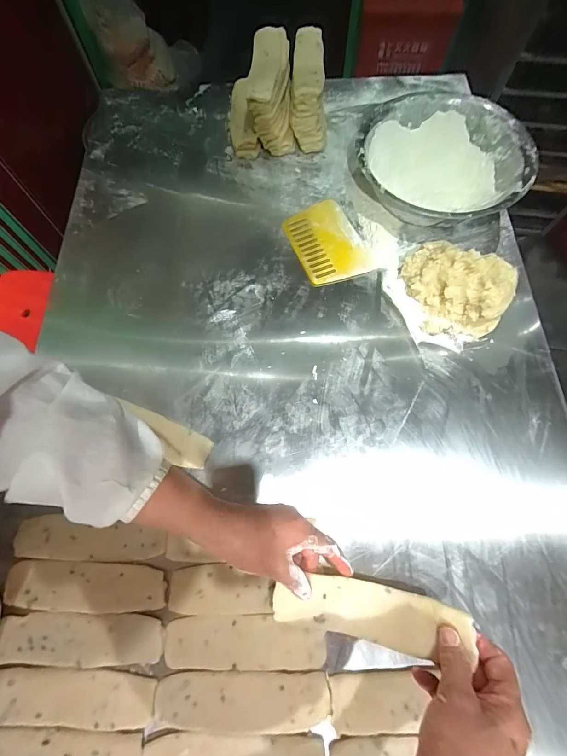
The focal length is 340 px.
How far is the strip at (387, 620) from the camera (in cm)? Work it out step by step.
Edges: (274, 587), (476, 642)
Physical size ≈ 21.1 cm
Size in the image = √((476 − 274)² + (642 − 587)²) = 209 px
Depth = focal length × physical size ÷ size in the image = 340 × 21.1 ÷ 209 = 34.3 cm
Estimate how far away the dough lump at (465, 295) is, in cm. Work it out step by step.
Edges: (399, 276), (517, 276)
Physical size ≈ 18.1 cm
Size in the image = 517 − 399 = 118 px
Depth = focal length × physical size ÷ size in the image = 340 × 18.1 ÷ 118 = 52.2 cm
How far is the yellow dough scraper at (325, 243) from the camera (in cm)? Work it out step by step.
Edges: (310, 206), (350, 279)
Physical size ≈ 14.6 cm
Size in the image = √((350 − 310)² + (279 − 206)²) = 83 px
Depth = focal length × physical size ÷ size in the image = 340 × 14.6 ÷ 83 = 59.8 cm
